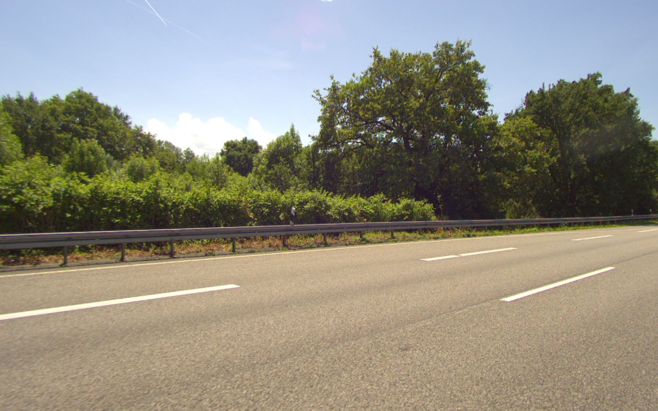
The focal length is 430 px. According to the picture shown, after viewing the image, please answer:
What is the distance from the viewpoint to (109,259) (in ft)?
36.0

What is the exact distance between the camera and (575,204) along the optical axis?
47.6 meters

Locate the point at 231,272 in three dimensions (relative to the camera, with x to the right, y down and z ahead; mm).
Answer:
(-2109, 1393, 9191)

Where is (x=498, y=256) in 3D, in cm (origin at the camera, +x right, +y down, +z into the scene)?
(492, 141, 1256)

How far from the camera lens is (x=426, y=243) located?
1644 cm

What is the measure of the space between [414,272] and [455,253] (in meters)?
4.24

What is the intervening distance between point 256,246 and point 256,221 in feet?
7.13

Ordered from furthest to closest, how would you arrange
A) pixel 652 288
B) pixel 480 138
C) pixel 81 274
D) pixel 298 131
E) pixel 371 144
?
pixel 298 131 > pixel 371 144 > pixel 480 138 > pixel 81 274 > pixel 652 288

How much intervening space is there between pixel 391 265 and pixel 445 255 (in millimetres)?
2758

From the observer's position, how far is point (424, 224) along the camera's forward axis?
19.7 m

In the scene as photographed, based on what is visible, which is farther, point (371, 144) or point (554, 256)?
point (371, 144)

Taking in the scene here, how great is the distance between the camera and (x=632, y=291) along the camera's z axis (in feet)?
24.7

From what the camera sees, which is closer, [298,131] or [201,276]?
[201,276]

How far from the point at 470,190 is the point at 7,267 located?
109 ft

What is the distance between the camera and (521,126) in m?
34.1

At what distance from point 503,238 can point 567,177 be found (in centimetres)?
3513

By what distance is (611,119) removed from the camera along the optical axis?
46125mm

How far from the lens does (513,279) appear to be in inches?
340

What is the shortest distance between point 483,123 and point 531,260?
23422 millimetres

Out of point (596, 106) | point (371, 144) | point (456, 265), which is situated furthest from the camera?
point (596, 106)

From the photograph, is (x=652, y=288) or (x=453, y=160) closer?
(x=652, y=288)

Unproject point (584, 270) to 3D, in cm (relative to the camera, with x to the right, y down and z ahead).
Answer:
(584, 143, 993)

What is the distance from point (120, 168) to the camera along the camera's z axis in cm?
2791
